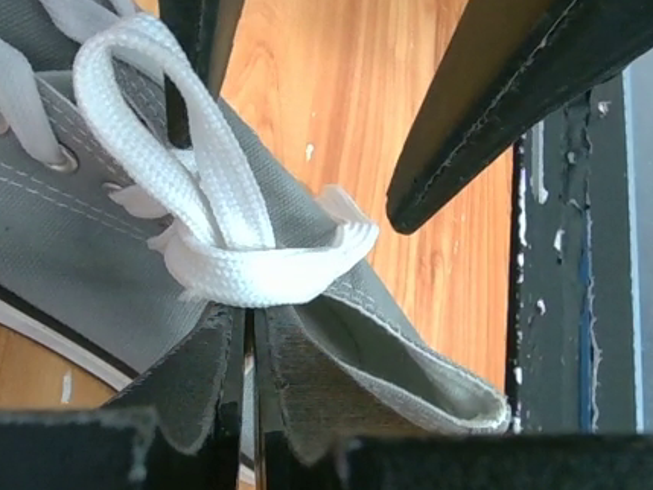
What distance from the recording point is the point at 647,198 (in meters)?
0.463

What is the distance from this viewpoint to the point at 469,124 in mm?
107

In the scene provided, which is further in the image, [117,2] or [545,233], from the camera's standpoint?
[545,233]

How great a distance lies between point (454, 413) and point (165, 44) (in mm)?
125

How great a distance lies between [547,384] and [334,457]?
0.334m

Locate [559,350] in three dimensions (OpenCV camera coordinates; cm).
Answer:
(12.1, 5.5, 36.2)

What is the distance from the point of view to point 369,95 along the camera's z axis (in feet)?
0.929

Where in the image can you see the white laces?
(209,168)

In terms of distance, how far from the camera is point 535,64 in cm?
9.5

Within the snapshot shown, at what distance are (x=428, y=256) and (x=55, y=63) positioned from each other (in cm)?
19.4

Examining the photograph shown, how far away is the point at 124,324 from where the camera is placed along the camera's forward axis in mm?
163

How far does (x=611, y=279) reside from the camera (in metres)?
0.409

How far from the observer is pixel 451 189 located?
121mm

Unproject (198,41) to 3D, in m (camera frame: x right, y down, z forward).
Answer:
(-0.020, -0.032, 0.100)

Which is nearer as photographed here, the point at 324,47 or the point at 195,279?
the point at 195,279

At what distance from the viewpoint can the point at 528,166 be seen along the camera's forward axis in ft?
1.210

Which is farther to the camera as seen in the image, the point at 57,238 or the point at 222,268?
the point at 57,238

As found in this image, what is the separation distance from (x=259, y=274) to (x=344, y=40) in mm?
187
